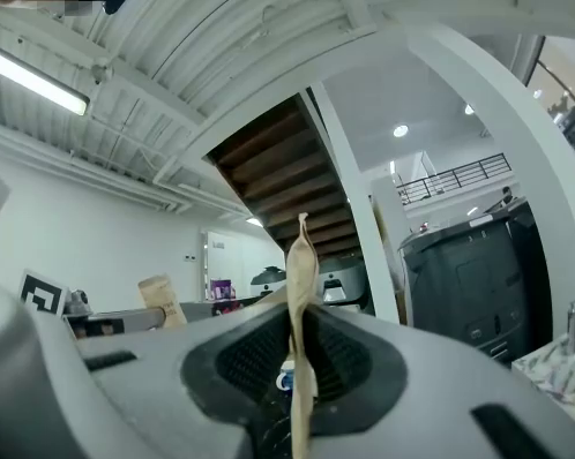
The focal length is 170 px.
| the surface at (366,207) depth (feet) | 2.5 |
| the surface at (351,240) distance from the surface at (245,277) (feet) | 7.5 |
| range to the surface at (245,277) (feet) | 11.6 |
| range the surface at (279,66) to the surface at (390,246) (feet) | 6.4 |
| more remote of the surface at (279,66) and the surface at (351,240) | surface at (351,240) |
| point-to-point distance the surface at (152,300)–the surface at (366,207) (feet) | 2.7 |
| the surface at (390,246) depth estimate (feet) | 5.4 |
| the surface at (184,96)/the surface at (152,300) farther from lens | surface at (184,96) |
